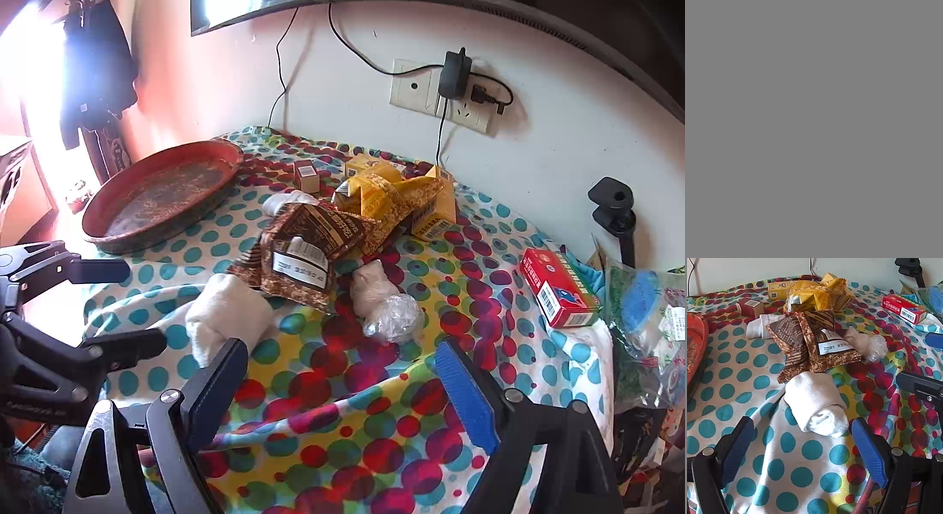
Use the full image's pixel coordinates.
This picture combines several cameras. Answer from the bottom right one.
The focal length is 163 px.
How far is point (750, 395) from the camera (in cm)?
21.0
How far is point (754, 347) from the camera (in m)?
0.268
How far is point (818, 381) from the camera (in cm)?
18.1
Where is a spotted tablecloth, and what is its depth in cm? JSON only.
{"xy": [741, 373], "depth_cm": 23.9}
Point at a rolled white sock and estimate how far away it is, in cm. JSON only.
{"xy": [817, 403], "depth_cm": 15.9}
